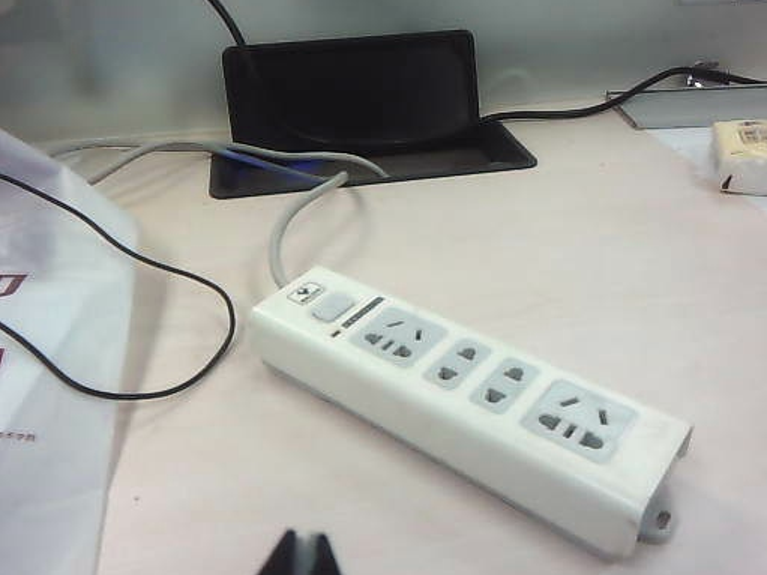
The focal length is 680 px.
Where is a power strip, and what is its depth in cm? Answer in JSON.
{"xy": [577, 454], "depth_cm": 24.7}
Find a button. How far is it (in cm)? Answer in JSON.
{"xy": [336, 304], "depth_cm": 33.3}
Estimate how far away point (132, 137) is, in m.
0.628
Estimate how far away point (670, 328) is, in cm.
36.5
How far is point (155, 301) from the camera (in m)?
0.404
